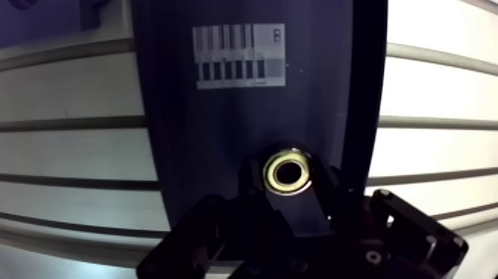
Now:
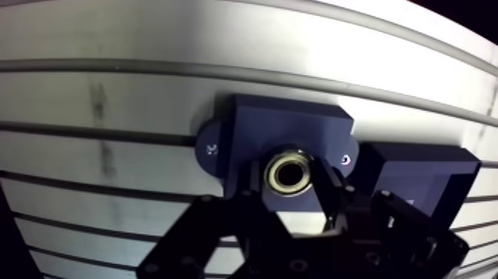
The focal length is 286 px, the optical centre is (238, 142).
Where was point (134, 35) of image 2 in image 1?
out of view
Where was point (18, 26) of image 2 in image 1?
out of view
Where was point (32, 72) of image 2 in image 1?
out of view
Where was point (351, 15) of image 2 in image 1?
out of view
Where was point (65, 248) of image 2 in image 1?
out of view
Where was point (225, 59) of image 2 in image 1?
out of view
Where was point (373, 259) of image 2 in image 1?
on the gripper
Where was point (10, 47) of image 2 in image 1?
out of view
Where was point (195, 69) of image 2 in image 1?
out of view
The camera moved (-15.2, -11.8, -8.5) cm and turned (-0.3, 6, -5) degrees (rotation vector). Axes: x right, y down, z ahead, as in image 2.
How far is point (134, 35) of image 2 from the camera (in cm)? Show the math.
Match in image 1: out of view, so can't triangulate
Depth: about 15.8 cm
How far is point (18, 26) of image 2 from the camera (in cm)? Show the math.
Match in image 1: out of view, so can't triangulate
Depth: about 14.3 cm
